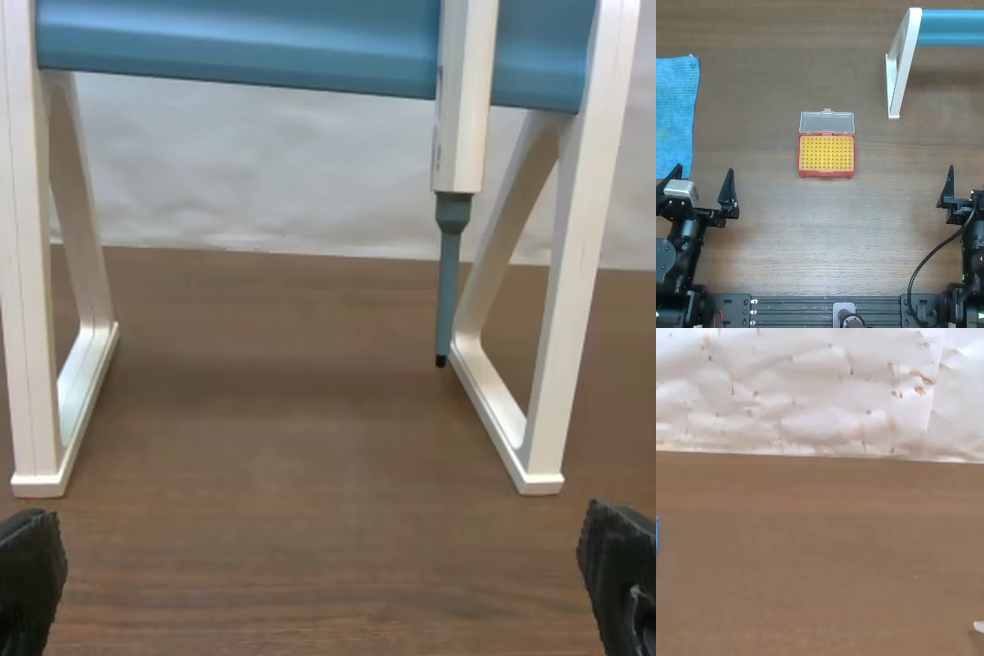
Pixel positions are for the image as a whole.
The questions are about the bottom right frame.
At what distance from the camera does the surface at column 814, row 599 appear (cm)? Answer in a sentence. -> The camera sees the surface at column 814, row 599 at a depth of 37.4 cm.
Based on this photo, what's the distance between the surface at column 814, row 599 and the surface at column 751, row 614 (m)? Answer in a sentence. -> The actual distance between the surface at column 814, row 599 and the surface at column 751, row 614 is close to 0.053 m.
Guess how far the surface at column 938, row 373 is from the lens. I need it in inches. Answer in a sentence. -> From the lens, the surface at column 938, row 373 is about 24.2 in away.
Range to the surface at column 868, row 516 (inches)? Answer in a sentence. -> The distance from the camera to the surface at column 868, row 516 is 19.8 in.
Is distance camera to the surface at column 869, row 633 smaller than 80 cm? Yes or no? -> yes
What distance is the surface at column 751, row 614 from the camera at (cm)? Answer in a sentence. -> The surface at column 751, row 614 is at a depth of 35.2 cm.
